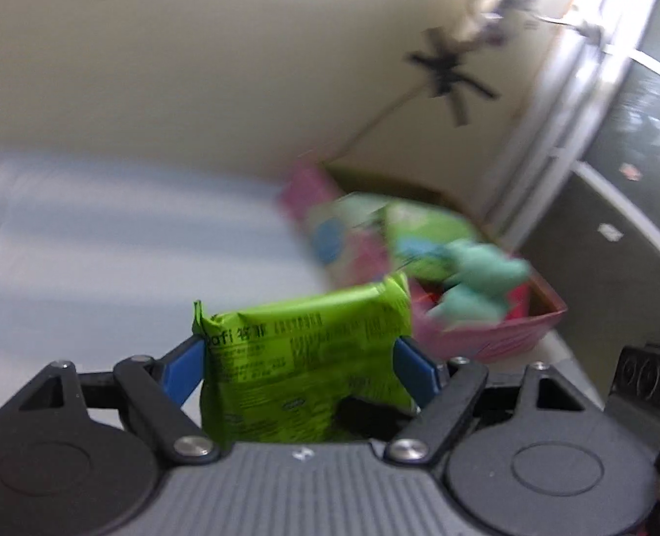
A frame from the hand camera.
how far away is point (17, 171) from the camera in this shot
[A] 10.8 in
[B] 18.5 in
[A]
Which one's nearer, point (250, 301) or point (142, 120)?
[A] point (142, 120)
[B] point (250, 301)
[B]
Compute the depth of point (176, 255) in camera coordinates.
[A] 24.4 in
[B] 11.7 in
[B]
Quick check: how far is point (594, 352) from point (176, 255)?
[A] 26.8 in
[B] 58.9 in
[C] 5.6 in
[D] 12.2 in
[A]
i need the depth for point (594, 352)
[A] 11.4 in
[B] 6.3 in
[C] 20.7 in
[C]
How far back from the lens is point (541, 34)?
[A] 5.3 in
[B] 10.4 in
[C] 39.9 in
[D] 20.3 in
[D]
